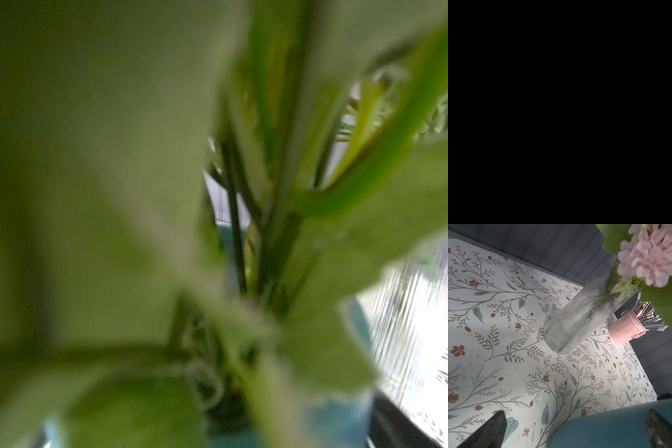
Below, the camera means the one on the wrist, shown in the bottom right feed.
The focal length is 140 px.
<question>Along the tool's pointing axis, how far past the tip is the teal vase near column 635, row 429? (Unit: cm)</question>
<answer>Around 2.6 centimetres forward.</answer>
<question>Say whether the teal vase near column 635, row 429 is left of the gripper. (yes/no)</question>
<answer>No.</answer>
